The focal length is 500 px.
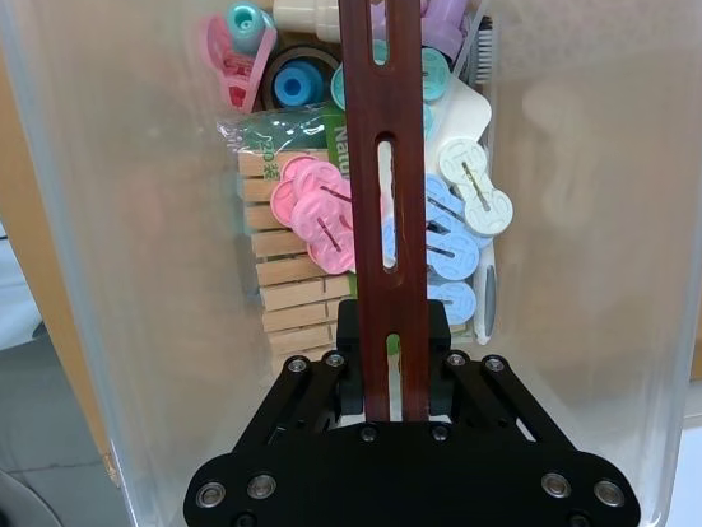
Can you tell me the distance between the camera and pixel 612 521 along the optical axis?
0.100m

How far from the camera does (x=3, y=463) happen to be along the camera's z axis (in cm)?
95.4

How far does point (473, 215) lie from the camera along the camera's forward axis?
0.823 ft

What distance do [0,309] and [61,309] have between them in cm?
33.9

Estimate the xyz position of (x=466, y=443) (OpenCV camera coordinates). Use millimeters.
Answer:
(28, 43, 119)

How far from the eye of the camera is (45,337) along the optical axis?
2.866 ft

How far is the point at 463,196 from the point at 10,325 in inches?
23.47

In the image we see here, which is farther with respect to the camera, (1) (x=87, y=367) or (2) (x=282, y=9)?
(1) (x=87, y=367)

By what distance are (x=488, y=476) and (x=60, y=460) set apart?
1071 millimetres

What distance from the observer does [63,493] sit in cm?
97.0

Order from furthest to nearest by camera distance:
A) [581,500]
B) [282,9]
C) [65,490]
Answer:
[65,490], [282,9], [581,500]

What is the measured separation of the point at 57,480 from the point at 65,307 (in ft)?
2.756

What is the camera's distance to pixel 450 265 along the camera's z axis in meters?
0.256

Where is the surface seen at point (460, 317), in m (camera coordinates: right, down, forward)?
(0.059, 0.029, 0.269)

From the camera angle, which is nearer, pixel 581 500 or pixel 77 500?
pixel 581 500

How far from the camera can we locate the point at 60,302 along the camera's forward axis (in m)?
0.321

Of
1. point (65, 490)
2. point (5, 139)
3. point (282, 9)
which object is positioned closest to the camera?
point (282, 9)

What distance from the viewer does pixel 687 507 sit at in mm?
327

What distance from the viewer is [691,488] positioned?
32.4 centimetres

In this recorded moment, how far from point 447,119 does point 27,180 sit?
24.9cm

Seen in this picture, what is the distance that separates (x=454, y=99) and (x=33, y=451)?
1047mm

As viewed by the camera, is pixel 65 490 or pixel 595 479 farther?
pixel 65 490

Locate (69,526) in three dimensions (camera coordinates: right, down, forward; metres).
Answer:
(-0.562, 0.525, 0.992)
